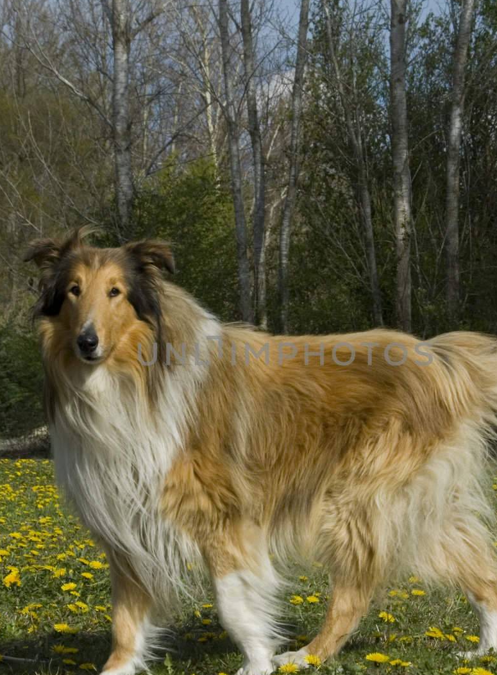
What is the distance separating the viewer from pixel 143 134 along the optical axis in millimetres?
28266

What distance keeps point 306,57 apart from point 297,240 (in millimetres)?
4327

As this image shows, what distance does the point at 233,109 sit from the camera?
74.1ft

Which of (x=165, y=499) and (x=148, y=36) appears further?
(x=148, y=36)

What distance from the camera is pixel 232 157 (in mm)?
20649

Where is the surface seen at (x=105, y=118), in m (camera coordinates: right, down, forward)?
(-2.70, -4.14, 19.39)

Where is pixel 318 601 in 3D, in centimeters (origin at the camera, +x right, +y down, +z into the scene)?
(42, 161, 615)

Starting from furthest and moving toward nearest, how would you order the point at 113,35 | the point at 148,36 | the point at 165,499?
the point at 148,36 > the point at 113,35 > the point at 165,499

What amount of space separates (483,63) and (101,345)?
1766cm

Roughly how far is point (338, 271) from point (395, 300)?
5.41 feet

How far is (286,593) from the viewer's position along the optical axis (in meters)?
6.45

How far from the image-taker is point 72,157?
26.7m

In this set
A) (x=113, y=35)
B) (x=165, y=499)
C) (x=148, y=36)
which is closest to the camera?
(x=165, y=499)

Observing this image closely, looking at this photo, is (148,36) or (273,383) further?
(148,36)

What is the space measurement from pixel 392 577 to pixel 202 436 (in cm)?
119

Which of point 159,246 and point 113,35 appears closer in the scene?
point 159,246

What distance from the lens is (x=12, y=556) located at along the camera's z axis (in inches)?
301

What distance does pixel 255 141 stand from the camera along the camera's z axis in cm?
2109

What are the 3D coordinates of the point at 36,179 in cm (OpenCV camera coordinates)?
(-552, -412, 2683)

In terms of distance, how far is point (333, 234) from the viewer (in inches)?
843

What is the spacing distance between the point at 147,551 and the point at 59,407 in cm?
82

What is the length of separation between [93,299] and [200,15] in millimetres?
23899

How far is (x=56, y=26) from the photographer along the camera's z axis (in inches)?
1035
